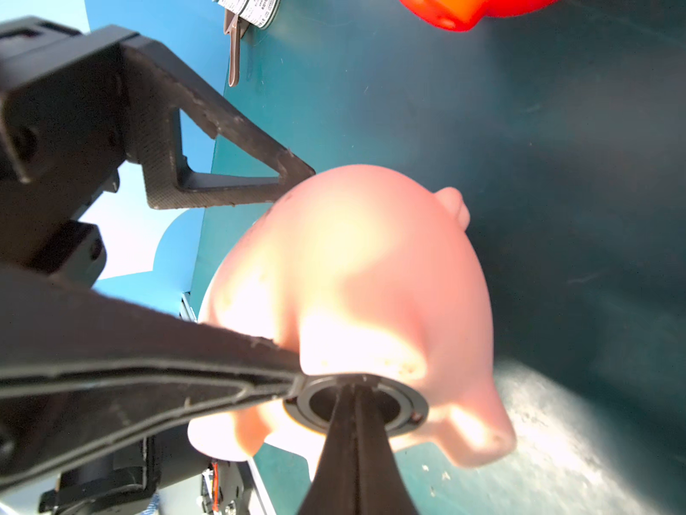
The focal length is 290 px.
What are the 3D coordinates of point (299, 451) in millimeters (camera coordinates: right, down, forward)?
(-16, 67, 110)

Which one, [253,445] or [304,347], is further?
[253,445]

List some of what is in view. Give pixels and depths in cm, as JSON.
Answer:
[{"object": "black round plug", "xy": [409, 408], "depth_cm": 8.8}]

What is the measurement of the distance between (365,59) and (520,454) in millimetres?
231

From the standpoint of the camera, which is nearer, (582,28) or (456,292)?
(456,292)

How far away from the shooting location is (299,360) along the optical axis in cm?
8.2

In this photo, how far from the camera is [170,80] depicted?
0.372 ft

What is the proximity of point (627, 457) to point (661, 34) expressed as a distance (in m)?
0.129

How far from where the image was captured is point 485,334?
90 mm

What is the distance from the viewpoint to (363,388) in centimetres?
8.6

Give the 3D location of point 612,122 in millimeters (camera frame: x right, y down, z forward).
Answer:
(96, -45, 100)

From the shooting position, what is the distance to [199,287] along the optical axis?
510mm

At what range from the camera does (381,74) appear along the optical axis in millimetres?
191

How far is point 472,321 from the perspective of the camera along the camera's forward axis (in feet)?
0.286

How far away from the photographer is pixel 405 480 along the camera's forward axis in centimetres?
15.6

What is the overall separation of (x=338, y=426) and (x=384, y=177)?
7.0 cm

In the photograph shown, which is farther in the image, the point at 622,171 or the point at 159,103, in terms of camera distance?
the point at 159,103

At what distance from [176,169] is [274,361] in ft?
0.353
